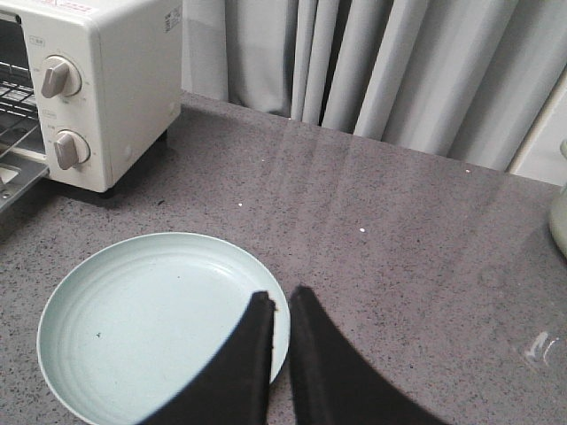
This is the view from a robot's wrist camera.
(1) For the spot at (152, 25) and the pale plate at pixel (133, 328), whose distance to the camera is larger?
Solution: The spot at (152, 25)
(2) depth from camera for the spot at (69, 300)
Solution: 36.6 cm
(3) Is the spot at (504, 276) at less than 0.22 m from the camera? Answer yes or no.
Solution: No
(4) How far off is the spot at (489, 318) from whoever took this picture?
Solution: 45.7 cm
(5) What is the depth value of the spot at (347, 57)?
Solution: 68.0 cm
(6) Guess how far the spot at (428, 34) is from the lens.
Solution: 67.2 cm
